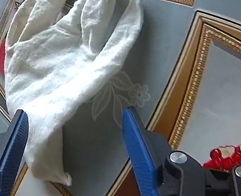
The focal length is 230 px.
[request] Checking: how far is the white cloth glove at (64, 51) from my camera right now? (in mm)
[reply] about 164 millimetres
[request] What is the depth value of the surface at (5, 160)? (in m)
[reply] about 0.081 metres
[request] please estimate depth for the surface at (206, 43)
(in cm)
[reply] about 12.3 centimetres
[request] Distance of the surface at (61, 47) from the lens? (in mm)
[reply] about 164 millimetres
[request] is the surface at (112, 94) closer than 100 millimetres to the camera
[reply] no
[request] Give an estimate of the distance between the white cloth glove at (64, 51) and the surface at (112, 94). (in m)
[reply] about 0.051 metres
